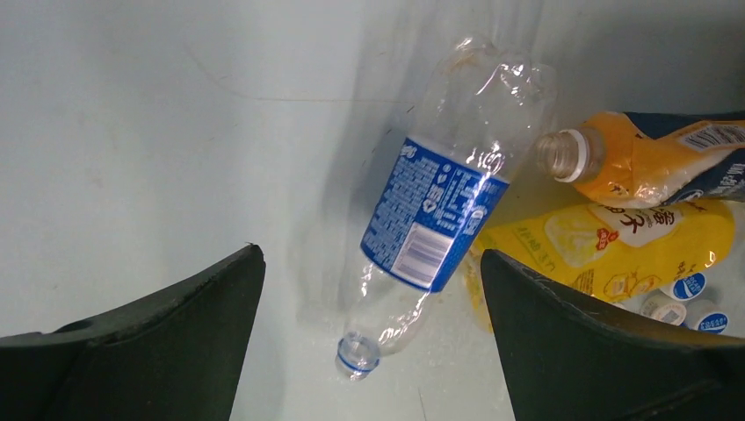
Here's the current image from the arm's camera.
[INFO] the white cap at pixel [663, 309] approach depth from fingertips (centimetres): 4.8
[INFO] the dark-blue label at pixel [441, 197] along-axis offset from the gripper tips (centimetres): 5.4
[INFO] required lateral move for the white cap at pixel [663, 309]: right
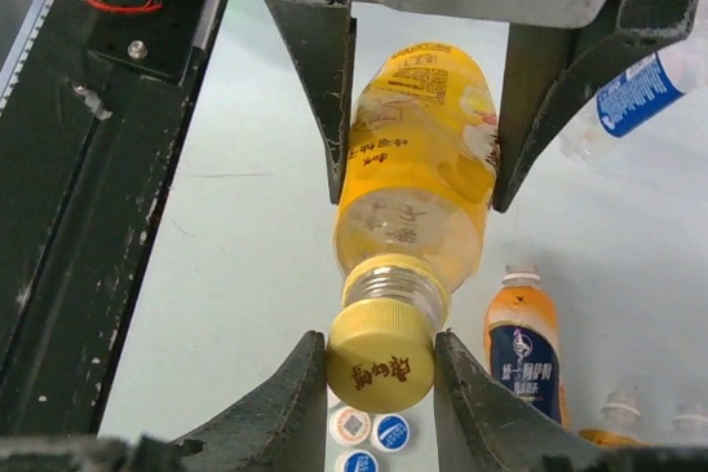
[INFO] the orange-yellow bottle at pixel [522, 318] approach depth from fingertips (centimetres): 17.4
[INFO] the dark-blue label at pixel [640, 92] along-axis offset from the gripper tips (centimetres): 35.2
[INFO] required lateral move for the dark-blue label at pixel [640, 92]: right
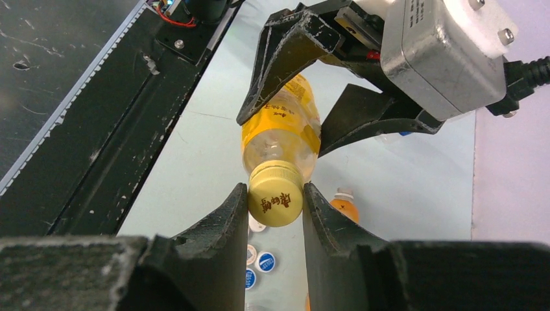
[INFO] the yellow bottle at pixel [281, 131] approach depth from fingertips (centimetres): 4.4
